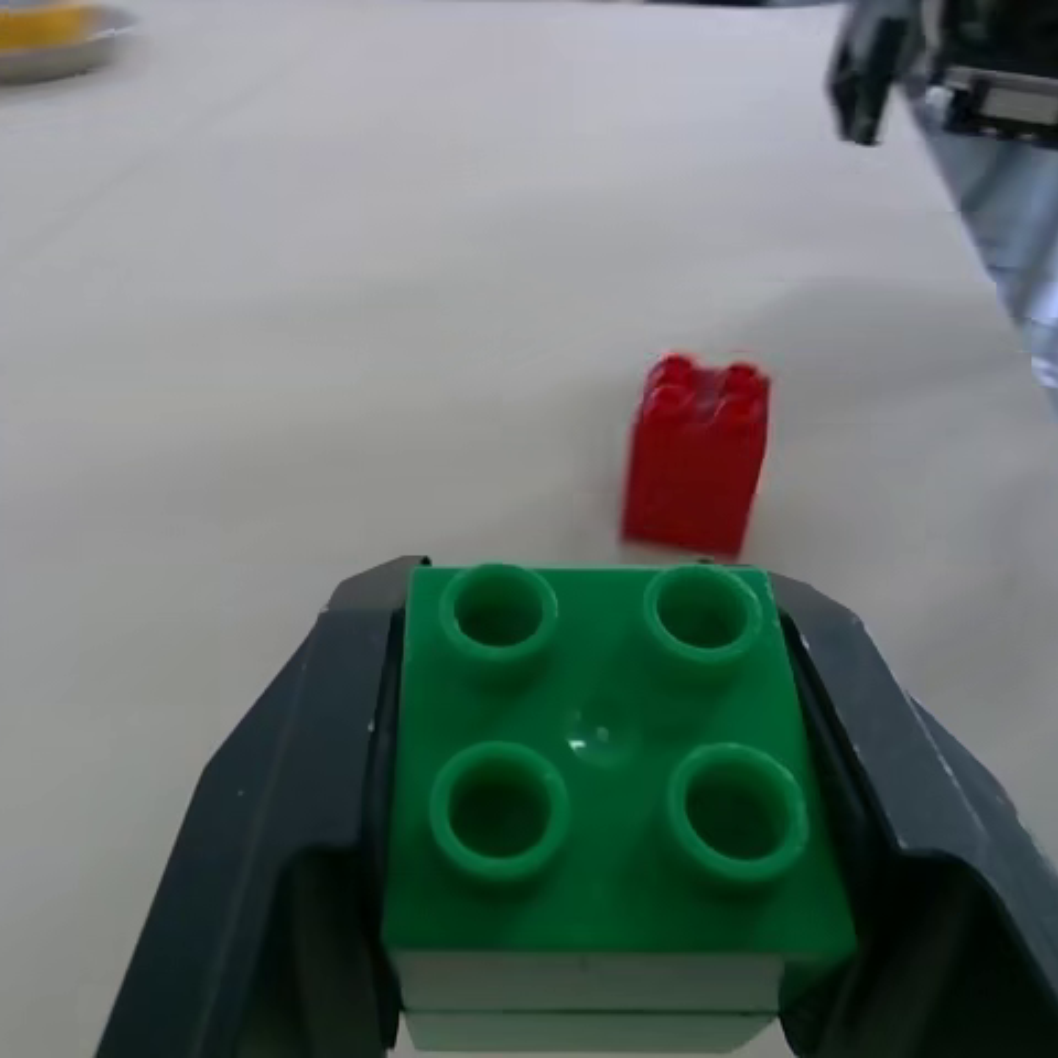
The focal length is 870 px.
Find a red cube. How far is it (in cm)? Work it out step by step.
Location: (699, 452)
Edges: (679, 550), (710, 367)
Span in pixels = sqrt((710 - 679)^2 + (550 - 367)^2) = 186 px
Actual span: about 4.8 cm
Distance from the camera = focal length * actual span / span in pixels = 870 * 4.8 / 186 = 22.5 cm
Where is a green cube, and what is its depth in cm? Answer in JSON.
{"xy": [600, 772], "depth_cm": 6.6}
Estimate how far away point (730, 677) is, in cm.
7.0
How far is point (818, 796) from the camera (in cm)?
6.5
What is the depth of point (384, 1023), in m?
0.069
